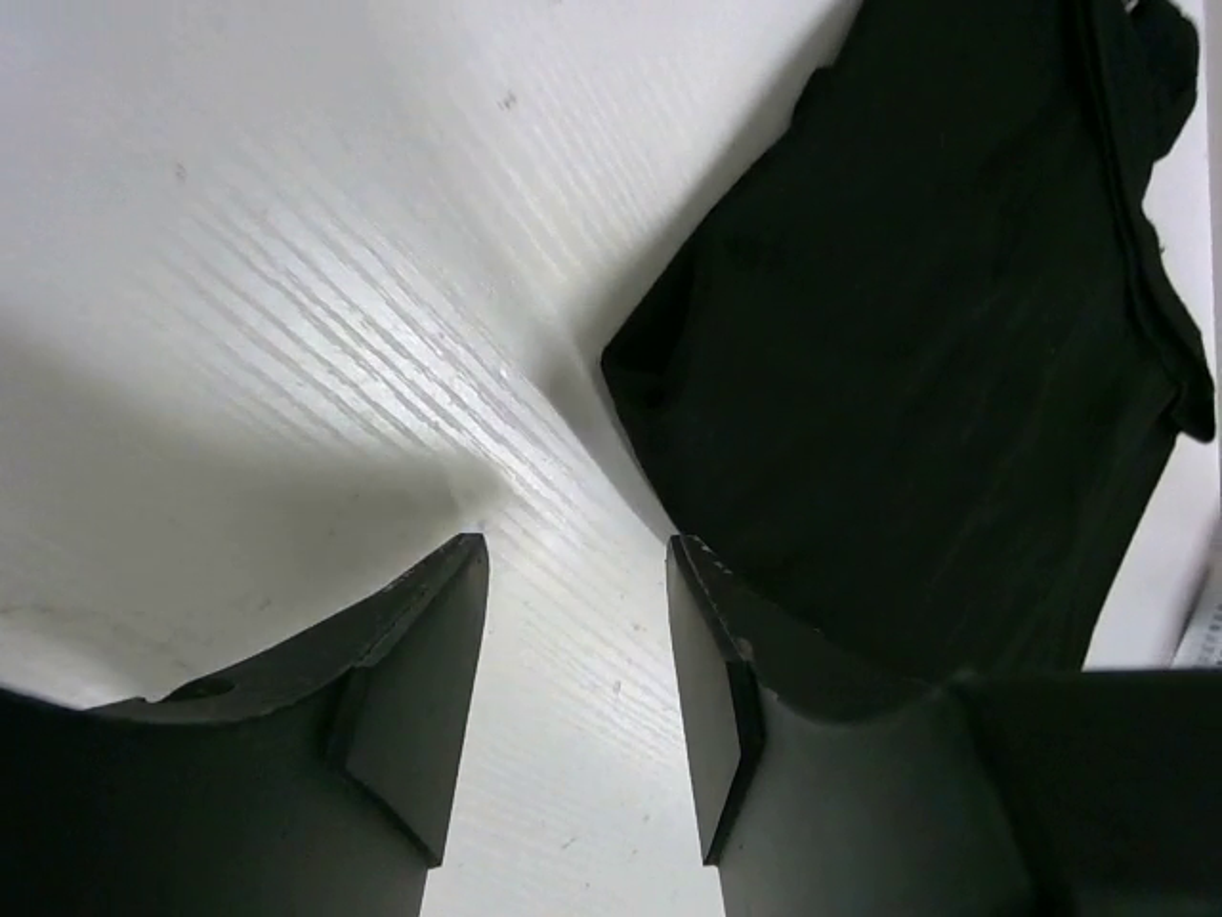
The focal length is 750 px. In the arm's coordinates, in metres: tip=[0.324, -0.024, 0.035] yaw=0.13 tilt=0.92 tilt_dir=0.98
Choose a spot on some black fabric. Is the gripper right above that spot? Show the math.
Black fabric: pixel (909, 381)
Spot straight below the gripper: (510, 526)
Gap right in the picture: about 0.161 m
Gap up in the picture: about 0.019 m
Picture right, in the arm's axes = (cos(yaw), sin(yaw)) = (cos(0.13), sin(0.13)) = (0.992, 0.130)
Picture up, in the arm's axes = (-sin(yaw), cos(yaw)) = (-0.130, 0.992)
Move = gap right * picture right + gap up * picture up = 0.161 * (0.992, 0.130) + 0.019 * (-0.130, 0.992) = (0.157, 0.040) m
New position = tip + move = (0.324, -0.024) + (0.157, 0.040) = (0.481, 0.016) m
Distance to move = sqrt(0.157^2 + 0.040^2) = 0.162 m
Lined up (within 0.02 m)? 0.162 >= 0.02, so no
